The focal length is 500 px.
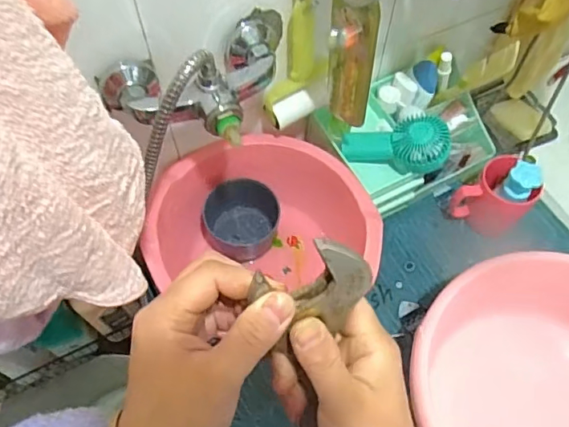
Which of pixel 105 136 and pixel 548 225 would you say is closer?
pixel 105 136

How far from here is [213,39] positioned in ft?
1.818

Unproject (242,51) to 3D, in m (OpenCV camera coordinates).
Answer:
(-0.046, -0.179, 0.560)

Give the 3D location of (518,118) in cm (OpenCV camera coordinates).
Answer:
(40.4, -16.4, 87.5)

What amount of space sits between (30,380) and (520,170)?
0.758 metres

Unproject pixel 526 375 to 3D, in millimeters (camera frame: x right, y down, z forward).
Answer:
(315, 211, 654)

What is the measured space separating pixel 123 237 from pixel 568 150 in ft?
2.741

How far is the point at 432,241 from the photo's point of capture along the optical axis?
0.751 m

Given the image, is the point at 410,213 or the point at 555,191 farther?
the point at 555,191

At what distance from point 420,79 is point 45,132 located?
22.29 inches

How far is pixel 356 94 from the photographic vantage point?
1.864 feet

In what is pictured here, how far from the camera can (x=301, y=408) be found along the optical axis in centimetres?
29.6

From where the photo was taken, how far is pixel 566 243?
74.6cm

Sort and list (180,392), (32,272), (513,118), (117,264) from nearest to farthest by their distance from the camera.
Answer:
(180,392) < (32,272) < (117,264) < (513,118)

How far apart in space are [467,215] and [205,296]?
1.893ft

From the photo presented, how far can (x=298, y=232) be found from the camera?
0.740 metres

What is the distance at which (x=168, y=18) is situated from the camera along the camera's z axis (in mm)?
507

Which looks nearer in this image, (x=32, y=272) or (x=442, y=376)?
(x=32, y=272)

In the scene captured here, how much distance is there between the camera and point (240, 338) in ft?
0.794

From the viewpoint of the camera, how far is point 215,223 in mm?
747

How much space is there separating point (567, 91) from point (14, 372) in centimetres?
105.3

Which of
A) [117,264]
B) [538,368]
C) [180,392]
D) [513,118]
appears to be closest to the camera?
[180,392]

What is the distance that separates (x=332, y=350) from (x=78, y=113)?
0.205 m
